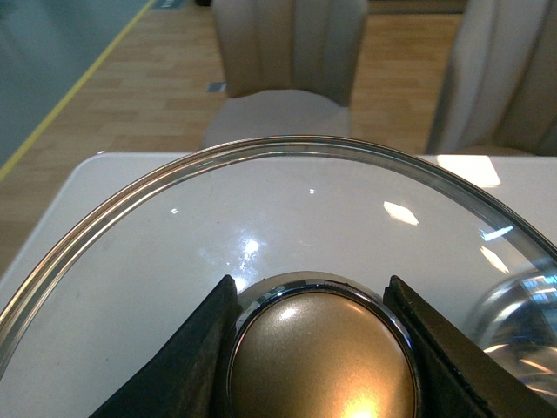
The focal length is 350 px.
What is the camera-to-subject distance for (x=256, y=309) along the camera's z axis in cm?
8.0

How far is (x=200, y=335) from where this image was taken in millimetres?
71

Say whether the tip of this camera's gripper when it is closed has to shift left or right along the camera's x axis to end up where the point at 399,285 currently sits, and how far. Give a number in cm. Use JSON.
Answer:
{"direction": "right", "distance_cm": 2.3}

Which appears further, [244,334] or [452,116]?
[452,116]

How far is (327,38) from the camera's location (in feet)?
3.568

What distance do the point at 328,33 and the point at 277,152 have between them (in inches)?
41.27

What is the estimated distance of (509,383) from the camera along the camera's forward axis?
0.206ft

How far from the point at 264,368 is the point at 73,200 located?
0.574m

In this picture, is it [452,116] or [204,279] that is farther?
[452,116]

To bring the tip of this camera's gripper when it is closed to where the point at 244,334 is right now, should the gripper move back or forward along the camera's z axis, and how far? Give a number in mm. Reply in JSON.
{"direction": "back", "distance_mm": 24}

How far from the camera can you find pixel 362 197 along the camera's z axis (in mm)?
175

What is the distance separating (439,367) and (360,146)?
12.6 cm

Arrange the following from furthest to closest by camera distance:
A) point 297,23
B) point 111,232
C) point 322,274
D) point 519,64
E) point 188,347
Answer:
point 297,23 > point 519,64 > point 111,232 > point 322,274 > point 188,347

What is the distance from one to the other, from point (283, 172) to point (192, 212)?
0.167ft

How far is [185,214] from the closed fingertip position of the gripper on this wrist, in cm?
9.5

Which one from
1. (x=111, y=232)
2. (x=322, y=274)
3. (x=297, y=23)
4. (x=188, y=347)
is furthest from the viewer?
(x=297, y=23)

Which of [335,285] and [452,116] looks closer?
[335,285]

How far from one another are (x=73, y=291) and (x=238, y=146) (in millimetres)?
103

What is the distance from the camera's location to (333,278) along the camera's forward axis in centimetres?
8.7

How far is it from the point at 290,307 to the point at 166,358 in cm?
2.9

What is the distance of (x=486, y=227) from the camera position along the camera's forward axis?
0.157 m

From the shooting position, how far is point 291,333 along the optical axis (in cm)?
7.8

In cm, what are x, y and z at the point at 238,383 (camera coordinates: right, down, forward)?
(-0.9, 3.6, 7.3)

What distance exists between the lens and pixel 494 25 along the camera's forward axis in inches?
31.13

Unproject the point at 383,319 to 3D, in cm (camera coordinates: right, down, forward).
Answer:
(2.4, 2.4, 8.0)

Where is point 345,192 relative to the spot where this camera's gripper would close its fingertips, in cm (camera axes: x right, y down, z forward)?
(2.5, -3.2, 7.5)

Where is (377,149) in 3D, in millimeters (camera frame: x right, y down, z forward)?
(50, -33, 174)
